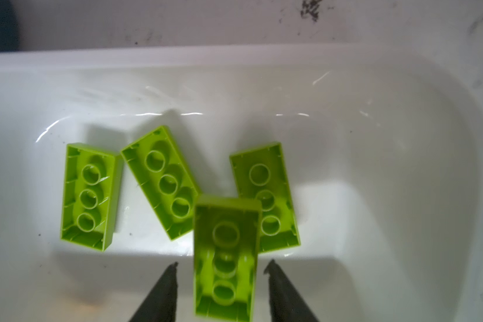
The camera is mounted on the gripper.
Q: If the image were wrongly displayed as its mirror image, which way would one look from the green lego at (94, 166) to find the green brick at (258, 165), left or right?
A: Left.
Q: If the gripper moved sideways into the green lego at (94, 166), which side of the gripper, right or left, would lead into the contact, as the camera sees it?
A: Left.
